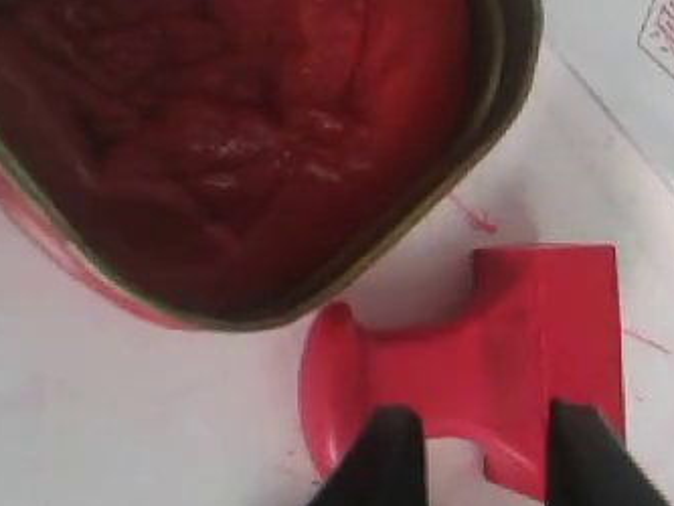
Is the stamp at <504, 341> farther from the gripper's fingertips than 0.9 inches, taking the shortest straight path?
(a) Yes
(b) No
a
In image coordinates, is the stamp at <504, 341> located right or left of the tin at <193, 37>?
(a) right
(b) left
a
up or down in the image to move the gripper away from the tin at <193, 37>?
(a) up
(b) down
b
